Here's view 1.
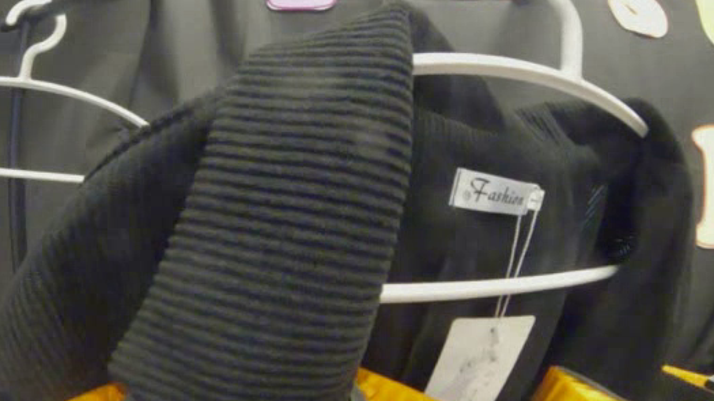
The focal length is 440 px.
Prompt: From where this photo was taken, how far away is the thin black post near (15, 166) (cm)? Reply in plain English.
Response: Its depth is about 32.3 cm.

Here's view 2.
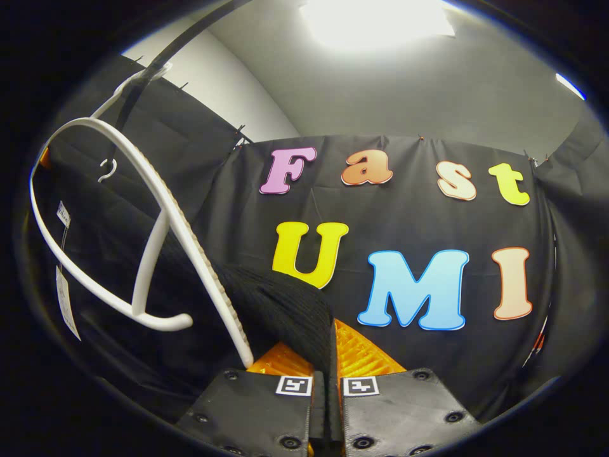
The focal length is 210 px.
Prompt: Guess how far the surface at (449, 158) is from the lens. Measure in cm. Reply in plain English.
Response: Looks like 69.0 cm.

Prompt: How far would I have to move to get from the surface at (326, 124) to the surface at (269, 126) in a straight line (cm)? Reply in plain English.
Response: 75.7 cm

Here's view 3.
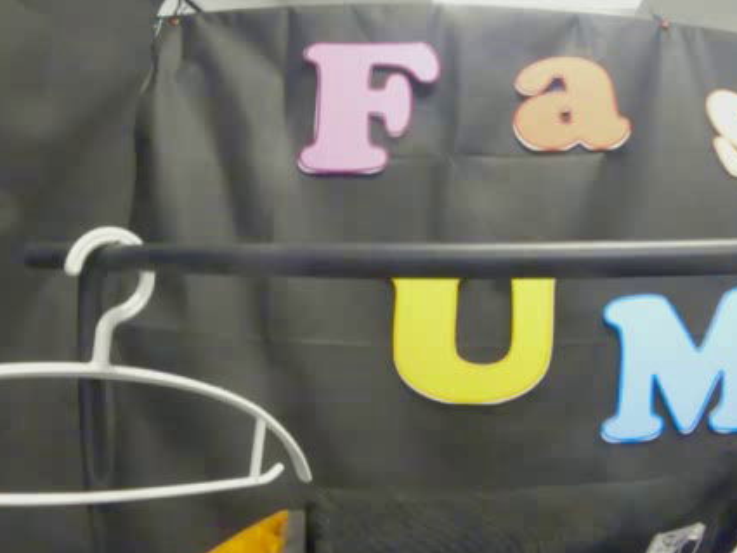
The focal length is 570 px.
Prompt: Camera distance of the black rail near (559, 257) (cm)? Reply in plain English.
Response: It's 24.3 cm away.

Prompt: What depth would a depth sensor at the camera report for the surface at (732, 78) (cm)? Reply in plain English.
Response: That's 101.2 cm.

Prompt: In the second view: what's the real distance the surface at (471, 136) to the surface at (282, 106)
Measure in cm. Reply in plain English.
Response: About 244.8 cm apart.

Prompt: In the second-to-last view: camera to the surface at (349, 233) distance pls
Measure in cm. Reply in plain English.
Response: I'd say 72.1 cm.

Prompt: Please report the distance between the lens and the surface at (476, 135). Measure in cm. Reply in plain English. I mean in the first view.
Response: It's 17.4 cm away.

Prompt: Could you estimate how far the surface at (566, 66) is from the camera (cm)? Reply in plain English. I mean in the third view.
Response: Roughly 107.6 cm from the viewpoint.

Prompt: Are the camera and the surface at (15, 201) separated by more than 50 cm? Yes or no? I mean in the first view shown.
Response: No.

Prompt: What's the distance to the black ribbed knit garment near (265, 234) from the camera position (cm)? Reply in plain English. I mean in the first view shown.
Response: Roughly 9.0 cm.

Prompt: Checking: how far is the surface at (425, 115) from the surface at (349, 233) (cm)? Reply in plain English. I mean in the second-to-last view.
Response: It comes to 208.4 cm.

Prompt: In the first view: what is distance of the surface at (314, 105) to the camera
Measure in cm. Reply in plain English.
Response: Looks like 9.5 cm.

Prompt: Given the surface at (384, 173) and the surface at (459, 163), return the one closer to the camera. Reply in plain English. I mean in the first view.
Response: The nearer one is the surface at (384, 173).

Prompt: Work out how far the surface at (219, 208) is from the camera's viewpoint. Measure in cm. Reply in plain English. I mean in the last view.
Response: Looks like 102.9 cm.

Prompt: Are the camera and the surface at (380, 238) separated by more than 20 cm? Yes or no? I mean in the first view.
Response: No.

